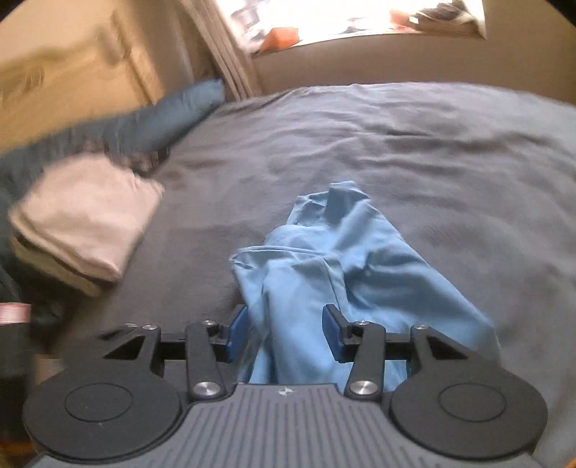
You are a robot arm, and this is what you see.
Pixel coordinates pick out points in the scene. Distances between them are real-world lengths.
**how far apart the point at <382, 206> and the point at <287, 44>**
155.2 centimetres.

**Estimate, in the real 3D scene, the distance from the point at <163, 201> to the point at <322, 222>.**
37.2 centimetres.

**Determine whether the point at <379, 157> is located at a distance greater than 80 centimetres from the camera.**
No.

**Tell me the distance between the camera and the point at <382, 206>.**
31.5 centimetres.

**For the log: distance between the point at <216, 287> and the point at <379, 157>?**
31.2 centimetres.

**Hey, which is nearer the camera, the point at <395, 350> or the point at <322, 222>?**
The point at <395, 350>.

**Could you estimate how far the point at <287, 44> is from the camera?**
129.9 centimetres.

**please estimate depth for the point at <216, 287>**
30.4 centimetres.

